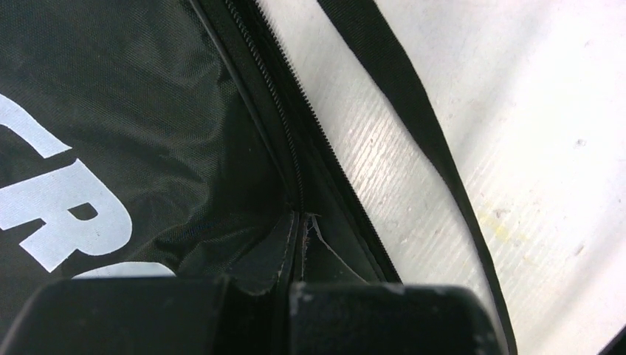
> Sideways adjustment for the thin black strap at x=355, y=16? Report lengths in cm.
right: 2.2 centimeters
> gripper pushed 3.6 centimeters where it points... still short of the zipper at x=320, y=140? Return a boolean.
false
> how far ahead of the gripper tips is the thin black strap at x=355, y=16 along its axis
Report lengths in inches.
1.8 inches
